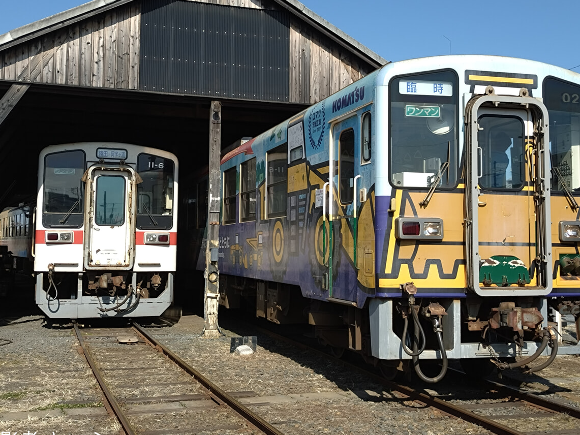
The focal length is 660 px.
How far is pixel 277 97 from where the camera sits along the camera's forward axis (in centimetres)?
1251

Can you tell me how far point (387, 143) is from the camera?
6181mm

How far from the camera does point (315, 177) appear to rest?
7847 mm

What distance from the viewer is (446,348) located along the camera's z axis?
6132mm

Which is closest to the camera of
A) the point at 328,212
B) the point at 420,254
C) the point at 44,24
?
the point at 420,254

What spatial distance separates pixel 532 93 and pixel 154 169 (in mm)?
8413

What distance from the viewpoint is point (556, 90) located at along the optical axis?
652 cm

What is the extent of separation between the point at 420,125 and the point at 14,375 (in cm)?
575

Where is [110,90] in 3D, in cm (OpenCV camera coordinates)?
(-314, -222, 1169)

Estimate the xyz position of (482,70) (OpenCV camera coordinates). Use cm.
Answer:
(185, -142, 635)

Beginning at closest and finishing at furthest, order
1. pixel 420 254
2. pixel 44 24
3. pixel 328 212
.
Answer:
pixel 420 254 < pixel 328 212 < pixel 44 24

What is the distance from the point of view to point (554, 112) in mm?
6505

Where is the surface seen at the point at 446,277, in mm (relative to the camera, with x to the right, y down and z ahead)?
(1439, 555, 6104)

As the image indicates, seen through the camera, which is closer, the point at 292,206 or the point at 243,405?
the point at 243,405

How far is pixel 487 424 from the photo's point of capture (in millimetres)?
5569

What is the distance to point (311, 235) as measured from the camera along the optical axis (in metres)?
7.93

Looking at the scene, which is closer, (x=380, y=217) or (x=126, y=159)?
(x=380, y=217)

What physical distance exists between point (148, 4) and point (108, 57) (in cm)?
124

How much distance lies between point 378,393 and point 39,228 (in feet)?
25.4

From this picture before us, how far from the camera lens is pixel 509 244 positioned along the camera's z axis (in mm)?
6215

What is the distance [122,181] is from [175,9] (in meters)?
3.36

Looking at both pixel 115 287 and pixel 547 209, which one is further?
pixel 115 287

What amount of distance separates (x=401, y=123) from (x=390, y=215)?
2.95 ft
